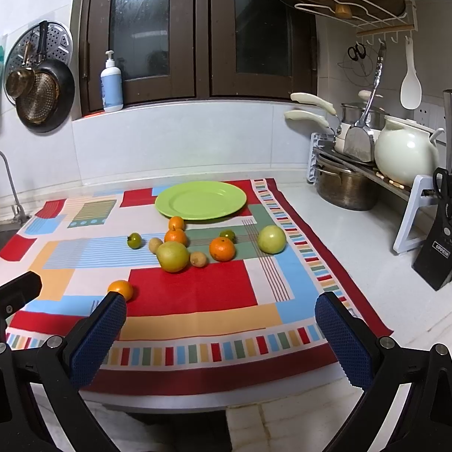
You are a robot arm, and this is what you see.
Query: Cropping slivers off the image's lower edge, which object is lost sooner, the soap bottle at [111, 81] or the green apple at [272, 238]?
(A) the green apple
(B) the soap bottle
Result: (A) the green apple
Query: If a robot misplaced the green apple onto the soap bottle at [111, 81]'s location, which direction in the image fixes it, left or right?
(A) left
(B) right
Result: (B) right
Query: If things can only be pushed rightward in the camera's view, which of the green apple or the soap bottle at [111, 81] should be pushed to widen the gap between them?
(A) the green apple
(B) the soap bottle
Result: (A) the green apple
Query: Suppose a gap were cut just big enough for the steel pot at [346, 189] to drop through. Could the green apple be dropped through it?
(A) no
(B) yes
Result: (B) yes
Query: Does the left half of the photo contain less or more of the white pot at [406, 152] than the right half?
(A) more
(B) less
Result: (B) less
